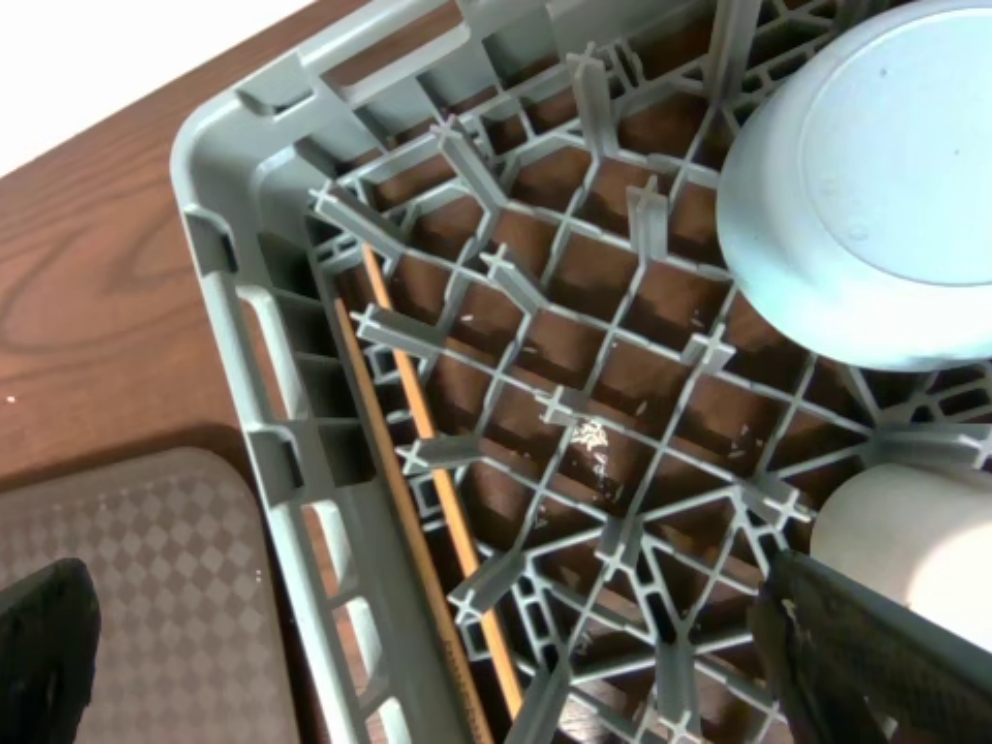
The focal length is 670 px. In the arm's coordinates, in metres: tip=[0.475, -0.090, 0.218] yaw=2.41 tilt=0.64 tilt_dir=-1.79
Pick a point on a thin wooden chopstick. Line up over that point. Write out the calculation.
Thin wooden chopstick: at (455, 519)
Where the gripper would land: (580, 507)
Offset right in the image: about -0.054 m
Offset up in the image: about -0.007 m
Image right, in the arm's axes = (cos(yaw), sin(yaw)) = (cos(2.41), sin(2.41)) = (-0.744, 0.668)
Image up, in the arm's axes = (-sin(yaw), cos(yaw)) = (-0.668, -0.744)
Move = offset right * image right + offset up * image up = -0.054 * (-0.744, 0.668) + (-0.007) * (-0.668, -0.744) = (0.045, -0.031) m
New position = tip + move = (0.475, -0.090) + (0.045, -0.031) = (0.520, -0.121) m
Distance to move = sqrt(0.045^2 + (-0.031)^2) = 0.055 m
Lined up before the move (within 0.02 m)? 0.055 >= 0.02, so no
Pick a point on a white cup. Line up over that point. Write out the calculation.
White cup: at (902, 199)
Where the gripper would land: (580, 507)
Offset right in the image: about 0.100 m
Offset up in the image: about 0.095 m
Image right, in the arm's axes = (cos(yaw), sin(yaw)) = (cos(2.41), sin(2.41)) = (-0.744, 0.668)
Image up, in the arm's axes = (-sin(yaw), cos(yaw)) = (-0.668, -0.744)
Move = offset right * image right + offset up * image up = 0.100 * (-0.744, 0.668) + 0.095 * (-0.668, -0.744) = (-0.138, -0.004) m
New position = tip + move = (0.475, -0.090) + (-0.138, -0.004) = (0.337, -0.094) m
Distance to move = sqrt((-0.138)^2 + (-0.004)^2) = 0.138 m
Lined up before the move (within 0.02 m)? 0.138 >= 0.02, so no
